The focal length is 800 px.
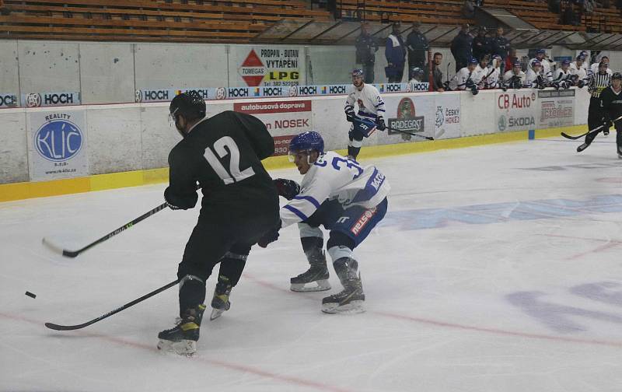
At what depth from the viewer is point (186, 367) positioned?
351 cm

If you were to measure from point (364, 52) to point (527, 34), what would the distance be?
276 inches

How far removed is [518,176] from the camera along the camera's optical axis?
34.7 ft

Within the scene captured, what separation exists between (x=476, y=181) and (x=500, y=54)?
846cm

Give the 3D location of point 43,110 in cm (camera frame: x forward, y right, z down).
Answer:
(905, -302, -96)

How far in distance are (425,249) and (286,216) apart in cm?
214

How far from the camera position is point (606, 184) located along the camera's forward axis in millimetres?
9656

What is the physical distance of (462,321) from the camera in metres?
4.18

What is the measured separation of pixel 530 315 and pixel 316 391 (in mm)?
1600

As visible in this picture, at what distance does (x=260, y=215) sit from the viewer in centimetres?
384

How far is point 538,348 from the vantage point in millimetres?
3715

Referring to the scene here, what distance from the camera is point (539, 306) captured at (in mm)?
4449

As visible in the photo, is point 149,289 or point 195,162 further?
point 149,289

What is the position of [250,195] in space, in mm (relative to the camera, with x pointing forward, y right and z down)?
(3779, -284, -2)

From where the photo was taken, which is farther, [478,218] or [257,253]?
[478,218]

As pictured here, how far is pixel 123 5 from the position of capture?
13477 mm

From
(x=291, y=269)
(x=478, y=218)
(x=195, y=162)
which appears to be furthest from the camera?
(x=478, y=218)

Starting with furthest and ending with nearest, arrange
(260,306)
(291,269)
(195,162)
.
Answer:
(291,269) → (260,306) → (195,162)

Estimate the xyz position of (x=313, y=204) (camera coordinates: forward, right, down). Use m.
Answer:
(4.20, 0.01, 0.04)

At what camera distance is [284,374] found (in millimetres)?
3398

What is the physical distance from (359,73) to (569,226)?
5.55m

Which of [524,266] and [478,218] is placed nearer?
[524,266]

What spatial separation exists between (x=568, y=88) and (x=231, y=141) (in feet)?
51.8
